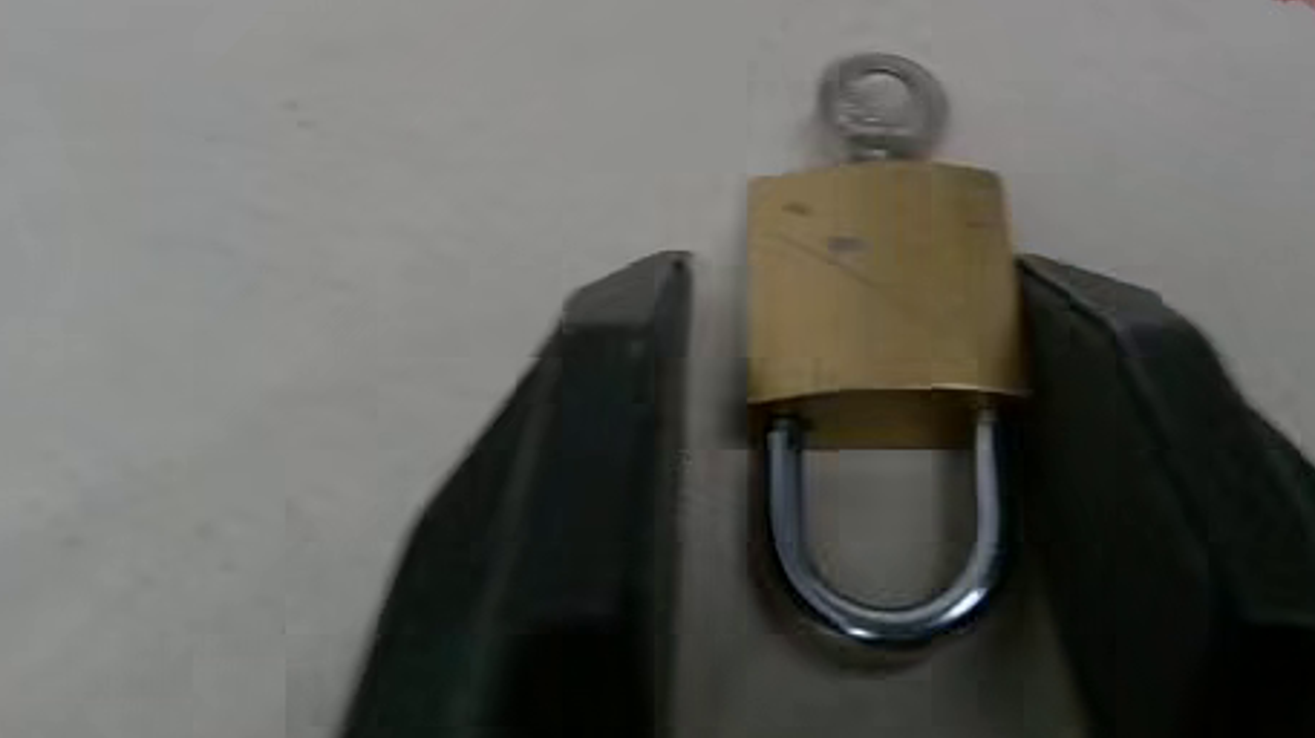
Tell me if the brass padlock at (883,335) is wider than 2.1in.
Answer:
Nope
